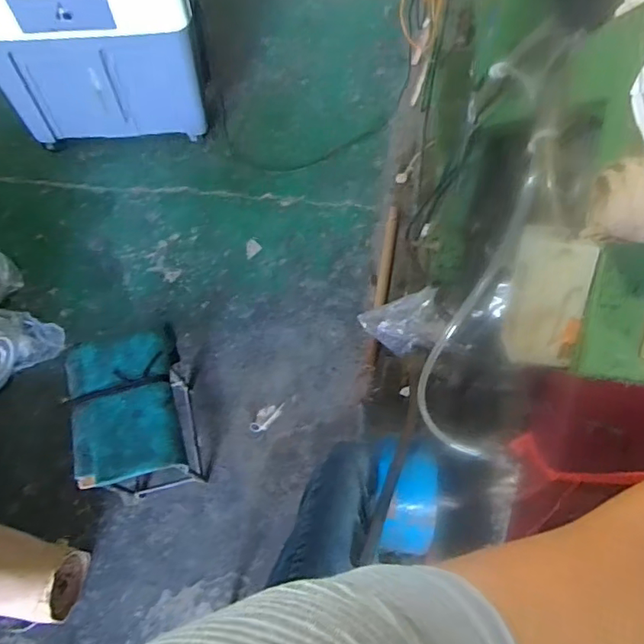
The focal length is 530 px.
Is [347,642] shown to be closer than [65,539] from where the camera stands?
Yes

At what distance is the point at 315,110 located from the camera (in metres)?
2.23

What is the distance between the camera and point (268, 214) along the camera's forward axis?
81.21 inches

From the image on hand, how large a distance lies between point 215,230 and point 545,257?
1809 mm

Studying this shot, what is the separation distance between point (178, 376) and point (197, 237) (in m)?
0.61

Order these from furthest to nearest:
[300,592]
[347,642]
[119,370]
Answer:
[119,370]
[300,592]
[347,642]

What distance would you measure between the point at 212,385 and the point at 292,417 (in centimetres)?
30.7

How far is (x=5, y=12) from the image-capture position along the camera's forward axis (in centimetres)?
158.7

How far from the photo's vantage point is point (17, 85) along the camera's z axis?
1788 mm

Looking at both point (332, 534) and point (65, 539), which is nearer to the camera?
point (332, 534)

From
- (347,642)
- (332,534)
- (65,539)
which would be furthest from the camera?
(65,539)

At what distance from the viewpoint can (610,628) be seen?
0.918 feet

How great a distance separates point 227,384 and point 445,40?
127.9cm

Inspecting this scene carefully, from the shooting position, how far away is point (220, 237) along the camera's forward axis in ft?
6.68

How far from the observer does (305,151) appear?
220.6cm

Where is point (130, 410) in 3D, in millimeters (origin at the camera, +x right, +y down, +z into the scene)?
(-480, 220, 1316)

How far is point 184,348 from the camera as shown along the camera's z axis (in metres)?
1.89

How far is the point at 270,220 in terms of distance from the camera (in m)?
2.05

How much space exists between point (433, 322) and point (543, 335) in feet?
2.57

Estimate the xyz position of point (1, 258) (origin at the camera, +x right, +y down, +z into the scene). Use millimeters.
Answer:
(-1132, -226, 1852)

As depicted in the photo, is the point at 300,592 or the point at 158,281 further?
the point at 158,281

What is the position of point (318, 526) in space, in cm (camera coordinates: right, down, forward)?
(-0.5, 29.9, 77.6)

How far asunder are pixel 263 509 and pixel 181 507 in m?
0.25
